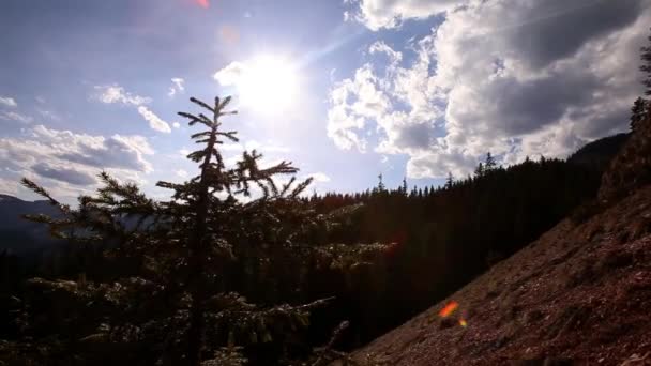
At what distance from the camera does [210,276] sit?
5.89 meters

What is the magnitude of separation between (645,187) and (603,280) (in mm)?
8812

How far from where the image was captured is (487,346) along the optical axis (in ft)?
39.1

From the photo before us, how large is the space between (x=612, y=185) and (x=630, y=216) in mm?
7964

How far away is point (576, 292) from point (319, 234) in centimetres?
874

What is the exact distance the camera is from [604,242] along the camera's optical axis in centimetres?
1373

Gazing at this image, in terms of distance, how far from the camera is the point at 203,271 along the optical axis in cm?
588

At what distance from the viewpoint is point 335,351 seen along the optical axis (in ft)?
16.8

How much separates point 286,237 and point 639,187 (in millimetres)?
18178

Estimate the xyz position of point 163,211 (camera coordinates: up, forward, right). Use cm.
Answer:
(-42, 576, -242)

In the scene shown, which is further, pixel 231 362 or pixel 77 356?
pixel 231 362

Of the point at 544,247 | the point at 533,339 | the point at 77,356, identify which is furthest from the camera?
the point at 544,247

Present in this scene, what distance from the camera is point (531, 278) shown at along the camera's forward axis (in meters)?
15.7

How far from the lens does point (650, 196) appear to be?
50.0ft

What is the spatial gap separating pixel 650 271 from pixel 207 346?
10.4 meters

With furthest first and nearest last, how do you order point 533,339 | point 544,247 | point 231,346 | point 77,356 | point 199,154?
point 544,247
point 533,339
point 199,154
point 231,346
point 77,356

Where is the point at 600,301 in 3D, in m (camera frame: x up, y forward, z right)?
(-2.92, 9.54, 6.78)

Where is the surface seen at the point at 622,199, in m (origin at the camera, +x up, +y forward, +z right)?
(-0.73, 16.97, 13.05)

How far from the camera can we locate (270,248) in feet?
19.2

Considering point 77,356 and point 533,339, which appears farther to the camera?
point 533,339

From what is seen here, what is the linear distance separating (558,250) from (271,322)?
16.2 metres

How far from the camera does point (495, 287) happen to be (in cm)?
1873

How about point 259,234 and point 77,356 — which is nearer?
point 77,356
